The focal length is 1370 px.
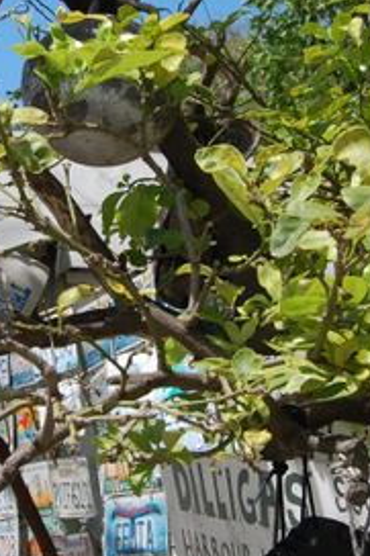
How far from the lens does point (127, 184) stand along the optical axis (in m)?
2.48

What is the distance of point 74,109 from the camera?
2192mm

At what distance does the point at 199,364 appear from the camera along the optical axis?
6.64 feet

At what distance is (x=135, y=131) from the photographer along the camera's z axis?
2215mm

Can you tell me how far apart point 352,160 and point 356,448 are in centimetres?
45

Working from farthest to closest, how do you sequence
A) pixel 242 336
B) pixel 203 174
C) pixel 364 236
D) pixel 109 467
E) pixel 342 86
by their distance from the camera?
1. pixel 109 467
2. pixel 342 86
3. pixel 203 174
4. pixel 242 336
5. pixel 364 236

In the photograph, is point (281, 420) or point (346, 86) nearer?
point (281, 420)

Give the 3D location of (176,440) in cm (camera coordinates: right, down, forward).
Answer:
(-1, 28, 239)

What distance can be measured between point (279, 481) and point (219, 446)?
34 cm

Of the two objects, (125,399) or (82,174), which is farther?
(82,174)

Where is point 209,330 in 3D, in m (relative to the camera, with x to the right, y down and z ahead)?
(0.04, 0.09, 2.40)

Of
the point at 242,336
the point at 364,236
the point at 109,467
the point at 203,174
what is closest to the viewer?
the point at 364,236

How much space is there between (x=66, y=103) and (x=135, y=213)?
1.07 ft

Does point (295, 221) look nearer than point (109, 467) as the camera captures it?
Yes

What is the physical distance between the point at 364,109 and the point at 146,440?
709 millimetres

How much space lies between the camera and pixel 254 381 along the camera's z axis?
77.3 inches

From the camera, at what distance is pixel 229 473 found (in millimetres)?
3356

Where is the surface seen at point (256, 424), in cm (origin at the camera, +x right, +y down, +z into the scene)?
(12, 24, 223)

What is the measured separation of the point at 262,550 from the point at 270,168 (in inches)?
53.1

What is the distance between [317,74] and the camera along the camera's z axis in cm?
275

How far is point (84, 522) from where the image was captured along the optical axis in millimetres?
5088

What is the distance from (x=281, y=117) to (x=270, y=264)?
0.77 meters

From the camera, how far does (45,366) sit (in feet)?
7.29
